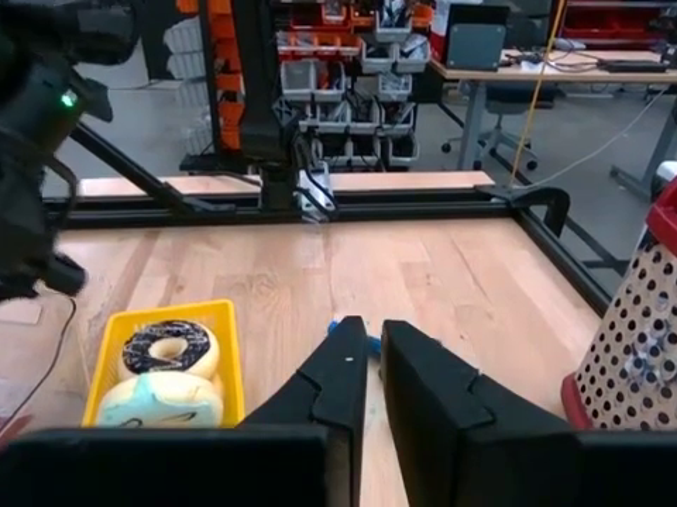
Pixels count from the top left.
Operator: Which lies at the greater depth: the surface at <291, 200> or the surface at <576, 183>? Reply in plain English.
Robot: Depth comparison of the surface at <291, 200> and the surface at <576, 183>: the farther is the surface at <576, 183>.
Operator: depth of the surface at <182, 392>
Measure in centimetres. A rough figure will do. Reply in plain English.
Robot: The surface at <182, 392> has a depth from the camera of 28 centimetres.
Operator: Checking: how far is the surface at <519, 126> from the surface at <576, 183>? Measure in centimetres. A rough figure will do. Reply in plain English.
Robot: The segment joining the surface at <519, 126> and the surface at <576, 183> has a length of 78 centimetres.
Operator: Estimate the camera's range to the surface at <294, 114>. Measure in centimetres. A rough figure will do. Reply in plain English.
Robot: Seen from the camera, the surface at <294, 114> lies at a depth of 62 centimetres.
Operator: how far is it the surface at <182, 392> to the surface at <11, 362>
Measure in centimetres. A rough figure will do. Reply in plain English.
Robot: In the real scene, the surface at <182, 392> and the surface at <11, 362> are separated by 26 centimetres, point to point.
Operator: Between the surface at <519, 126> and the surface at <11, 362>, which is further from where the shot was taken? Reply in plain English.
Robot: When the surface at <11, 362> and the surface at <519, 126> are compared by camera distance, the farther is the surface at <519, 126>.
Operator: So how far is the surface at <291, 200> from the surface at <294, 114>? Measure in centimetres. A rough figure will do. Reply in plain English.
Robot: As the crow flies, the surface at <291, 200> to the surface at <294, 114> is 12 centimetres.
